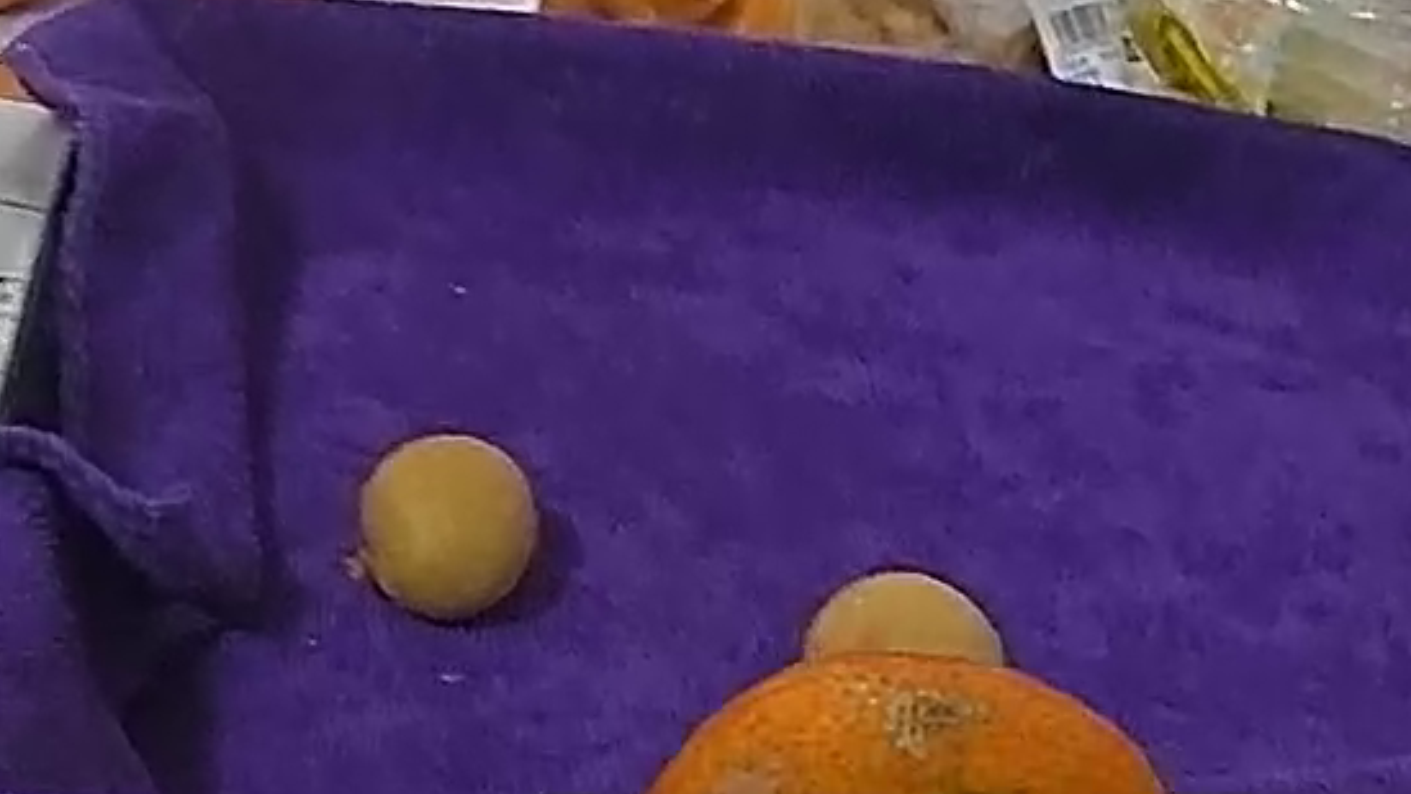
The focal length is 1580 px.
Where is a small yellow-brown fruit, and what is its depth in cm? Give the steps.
Position in the image: (448, 525)
Edge pixels: (449, 435), (449, 620)
Span in the image = 620 - 435 = 185 px
Physical span: about 2.5 cm
Distance from the camera = focal length * physical span / span in the image = 1580 * 2.5 / 185 = 21.4 cm
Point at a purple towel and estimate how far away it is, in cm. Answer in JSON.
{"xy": [1234, 340], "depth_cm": 34.8}
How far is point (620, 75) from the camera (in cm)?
31.5
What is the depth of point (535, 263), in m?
0.296
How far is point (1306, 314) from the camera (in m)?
0.369
